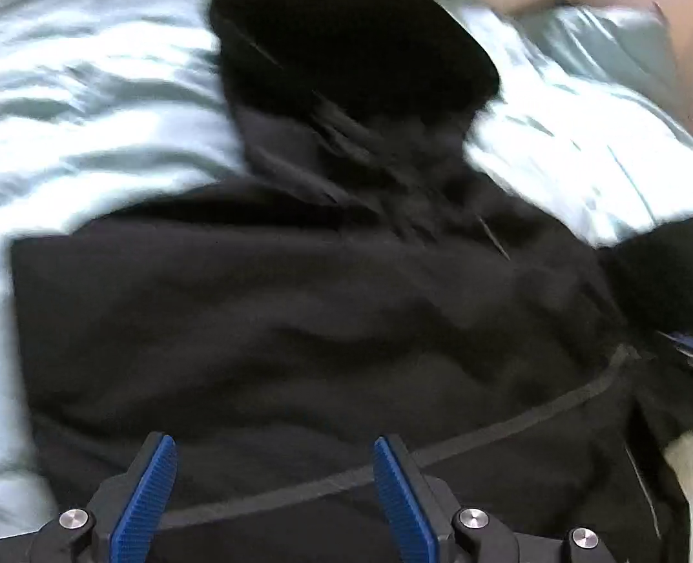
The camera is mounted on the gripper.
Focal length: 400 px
Give a pixel on a black jacket, and its distance along the optical axis in inches. If something is missing from the image, reply "null". [287, 314], 9 in
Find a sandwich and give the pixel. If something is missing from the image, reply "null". null
Depth estimate for the surface at [486, 305], please. 11 in or so.
